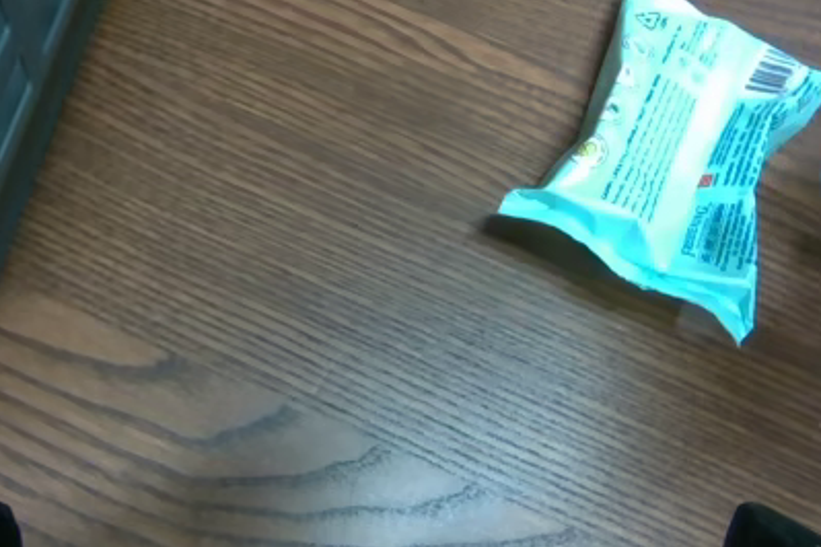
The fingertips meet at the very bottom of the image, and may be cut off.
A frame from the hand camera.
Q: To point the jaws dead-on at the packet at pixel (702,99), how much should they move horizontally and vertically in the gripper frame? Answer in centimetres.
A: The move is 11.8 cm to the right and 3.6 cm up.
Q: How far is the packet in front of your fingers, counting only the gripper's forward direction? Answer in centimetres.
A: About 16.6 cm along the axis.
